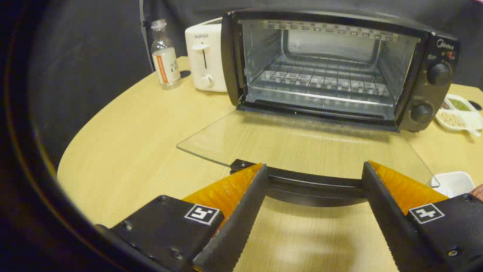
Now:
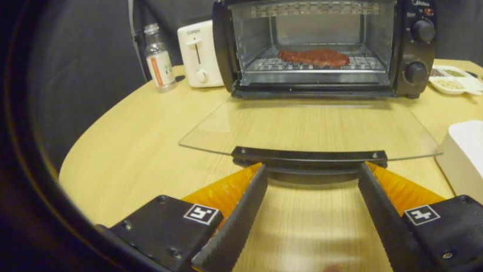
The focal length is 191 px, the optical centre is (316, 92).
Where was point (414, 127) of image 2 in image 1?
[410, 161]
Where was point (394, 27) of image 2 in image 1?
[411, 65]
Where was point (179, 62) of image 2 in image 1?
[185, 56]
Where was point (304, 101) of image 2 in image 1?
[307, 123]
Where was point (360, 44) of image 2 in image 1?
[371, 64]
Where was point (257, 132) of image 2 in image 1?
[259, 154]
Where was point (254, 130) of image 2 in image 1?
[256, 151]
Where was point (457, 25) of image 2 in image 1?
[473, 47]
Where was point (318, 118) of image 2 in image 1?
[318, 145]
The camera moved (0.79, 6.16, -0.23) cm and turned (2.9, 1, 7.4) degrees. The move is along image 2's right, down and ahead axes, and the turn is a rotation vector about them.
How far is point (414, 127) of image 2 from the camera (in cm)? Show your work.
Match in image 1: (410, 161)
Lens distortion: too large to triangulate
Depth: about 24.6 cm
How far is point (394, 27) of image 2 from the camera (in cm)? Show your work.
Match in image 1: (411, 65)
Lens distortion: too large to triangulate
Depth: about 25.2 cm
